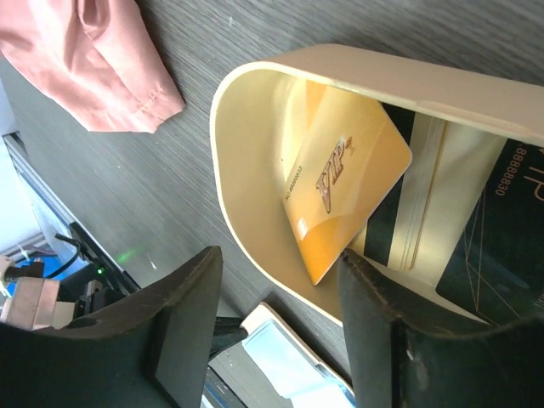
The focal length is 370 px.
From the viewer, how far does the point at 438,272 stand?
0.153m

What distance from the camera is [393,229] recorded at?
157 millimetres

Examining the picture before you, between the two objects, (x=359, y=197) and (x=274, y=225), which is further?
(x=274, y=225)

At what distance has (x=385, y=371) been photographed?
7.8 centimetres

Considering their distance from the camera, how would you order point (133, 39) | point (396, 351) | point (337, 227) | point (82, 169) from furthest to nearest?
point (82, 169) > point (133, 39) > point (337, 227) > point (396, 351)

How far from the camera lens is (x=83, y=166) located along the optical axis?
426 millimetres

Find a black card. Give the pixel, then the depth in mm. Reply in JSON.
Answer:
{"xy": [541, 229], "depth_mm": 117}

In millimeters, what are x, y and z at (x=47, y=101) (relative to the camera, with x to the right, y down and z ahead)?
(-243, -111, 404)

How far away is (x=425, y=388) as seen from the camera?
5.9 centimetres

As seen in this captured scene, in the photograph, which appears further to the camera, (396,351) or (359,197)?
(359,197)

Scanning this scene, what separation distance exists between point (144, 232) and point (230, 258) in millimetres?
151

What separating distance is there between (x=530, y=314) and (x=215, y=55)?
0.184 m

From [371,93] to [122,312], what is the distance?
3.07 inches

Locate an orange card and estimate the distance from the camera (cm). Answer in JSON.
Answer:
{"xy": [344, 187], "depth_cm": 14.2}

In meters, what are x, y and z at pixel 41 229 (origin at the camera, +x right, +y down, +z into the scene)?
(-0.513, 0.058, 0.829)

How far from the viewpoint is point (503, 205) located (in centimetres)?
12.2

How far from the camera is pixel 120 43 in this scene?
8.10 inches

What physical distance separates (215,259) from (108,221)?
1.243 ft

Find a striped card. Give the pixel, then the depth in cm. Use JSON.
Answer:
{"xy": [393, 229], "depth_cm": 15.7}

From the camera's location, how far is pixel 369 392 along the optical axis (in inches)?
3.71
